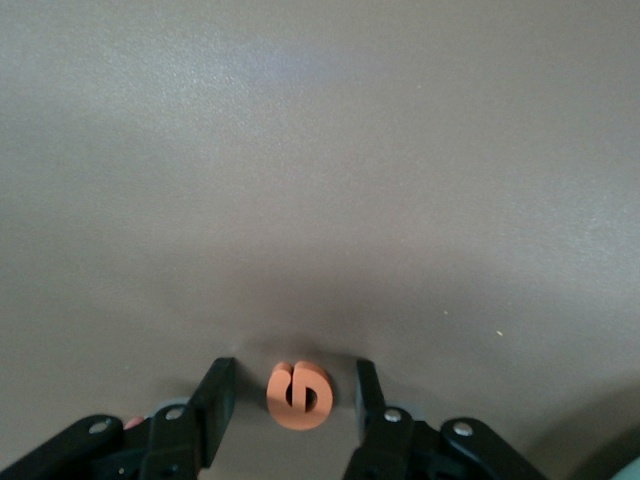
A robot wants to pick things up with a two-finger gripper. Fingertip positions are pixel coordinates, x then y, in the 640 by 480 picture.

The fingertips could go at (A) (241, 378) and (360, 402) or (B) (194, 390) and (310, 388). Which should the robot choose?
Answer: A

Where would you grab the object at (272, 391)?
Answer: [[242, 390], [359, 392]]

